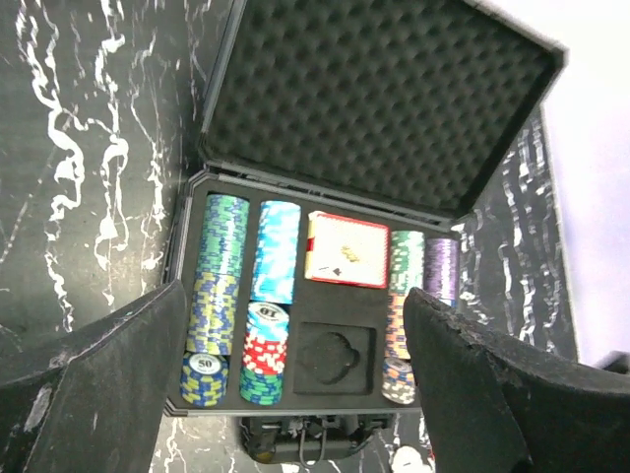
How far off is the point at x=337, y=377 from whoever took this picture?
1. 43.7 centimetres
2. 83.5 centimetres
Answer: 1
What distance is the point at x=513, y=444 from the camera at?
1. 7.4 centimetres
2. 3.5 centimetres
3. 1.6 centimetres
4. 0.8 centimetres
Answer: 1
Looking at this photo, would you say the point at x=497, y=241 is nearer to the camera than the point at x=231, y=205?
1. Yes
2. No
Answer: 2
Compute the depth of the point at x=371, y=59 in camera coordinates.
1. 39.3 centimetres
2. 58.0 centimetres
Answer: 1
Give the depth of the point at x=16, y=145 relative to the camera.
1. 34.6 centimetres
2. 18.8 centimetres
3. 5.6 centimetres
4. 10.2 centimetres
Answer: 1
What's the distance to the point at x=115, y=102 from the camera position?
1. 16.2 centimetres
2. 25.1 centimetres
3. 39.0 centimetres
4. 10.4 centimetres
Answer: 3
